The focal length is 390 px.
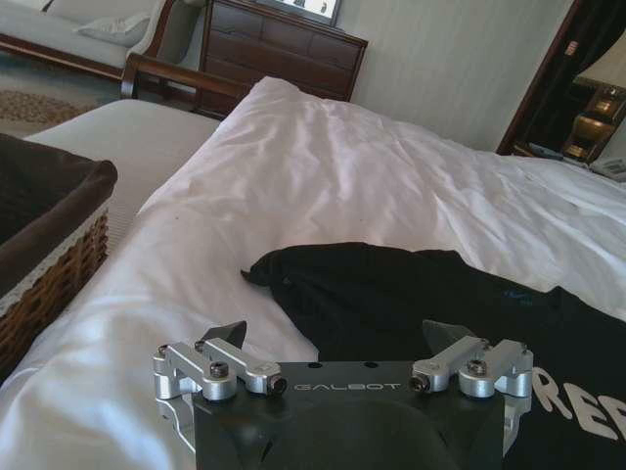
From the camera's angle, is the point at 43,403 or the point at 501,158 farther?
the point at 501,158

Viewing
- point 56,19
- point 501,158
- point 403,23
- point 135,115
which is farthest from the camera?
point 403,23

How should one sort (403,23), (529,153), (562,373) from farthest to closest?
(403,23), (529,153), (562,373)

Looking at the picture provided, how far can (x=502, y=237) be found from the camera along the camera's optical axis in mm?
698

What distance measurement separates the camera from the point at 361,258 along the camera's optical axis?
437 mm

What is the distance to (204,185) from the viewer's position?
489 mm

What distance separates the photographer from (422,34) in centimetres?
311.6

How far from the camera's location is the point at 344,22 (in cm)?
305.7

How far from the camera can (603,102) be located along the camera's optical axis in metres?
2.202

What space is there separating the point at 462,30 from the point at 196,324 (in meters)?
3.575

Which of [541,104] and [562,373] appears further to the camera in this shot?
[541,104]

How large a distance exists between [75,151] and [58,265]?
710 mm

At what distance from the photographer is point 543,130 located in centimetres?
335.0

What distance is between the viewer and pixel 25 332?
0.320m

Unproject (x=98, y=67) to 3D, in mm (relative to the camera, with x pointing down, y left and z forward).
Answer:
(-1126, 1406, 2495)

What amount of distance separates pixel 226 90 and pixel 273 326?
136.2cm

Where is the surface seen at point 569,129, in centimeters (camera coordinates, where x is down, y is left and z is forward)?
(-92.4, -214.5, 320.7)

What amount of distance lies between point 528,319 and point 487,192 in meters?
0.569

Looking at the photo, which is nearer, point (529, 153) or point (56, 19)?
point (529, 153)

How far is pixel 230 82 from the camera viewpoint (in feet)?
4.925

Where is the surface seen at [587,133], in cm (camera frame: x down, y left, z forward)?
(-62.4, -160.6, 224.6)

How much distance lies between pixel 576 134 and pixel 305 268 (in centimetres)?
257.2

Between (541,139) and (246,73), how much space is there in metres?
2.574
